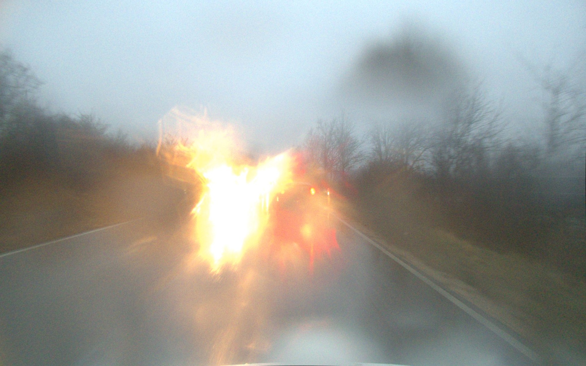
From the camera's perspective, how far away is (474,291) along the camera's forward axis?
727 centimetres

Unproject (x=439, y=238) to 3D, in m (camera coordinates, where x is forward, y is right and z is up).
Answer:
(14.17, 4.09, -1.60)

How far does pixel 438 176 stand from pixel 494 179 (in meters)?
3.40

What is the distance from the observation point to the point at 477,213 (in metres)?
14.8

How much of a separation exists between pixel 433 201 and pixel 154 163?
28.3 meters

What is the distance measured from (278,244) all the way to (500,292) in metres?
11.6

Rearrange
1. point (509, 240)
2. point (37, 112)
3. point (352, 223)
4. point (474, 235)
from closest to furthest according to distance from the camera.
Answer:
point (509, 240), point (474, 235), point (352, 223), point (37, 112)

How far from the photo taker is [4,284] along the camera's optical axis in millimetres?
7069

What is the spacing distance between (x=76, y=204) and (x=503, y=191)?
16.6m

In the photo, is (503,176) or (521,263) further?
(503,176)

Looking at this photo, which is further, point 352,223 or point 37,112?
point 37,112

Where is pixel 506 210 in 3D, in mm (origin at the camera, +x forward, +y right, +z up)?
(13391, 5679, -794)

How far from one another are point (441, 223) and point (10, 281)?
15.5m

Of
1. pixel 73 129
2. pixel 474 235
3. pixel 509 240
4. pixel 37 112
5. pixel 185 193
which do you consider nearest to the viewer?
pixel 509 240

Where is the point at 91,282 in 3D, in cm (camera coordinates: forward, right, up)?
(726, -304, -144)

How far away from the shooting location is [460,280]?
788cm

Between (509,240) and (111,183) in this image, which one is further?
(111,183)

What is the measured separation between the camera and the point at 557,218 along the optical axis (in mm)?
11038

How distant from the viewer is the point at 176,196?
31.2 meters

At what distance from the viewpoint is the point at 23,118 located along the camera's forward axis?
73.7 ft

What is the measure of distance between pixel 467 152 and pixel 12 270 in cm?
1475

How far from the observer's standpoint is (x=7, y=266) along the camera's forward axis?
842 cm

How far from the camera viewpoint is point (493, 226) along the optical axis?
45.4 ft
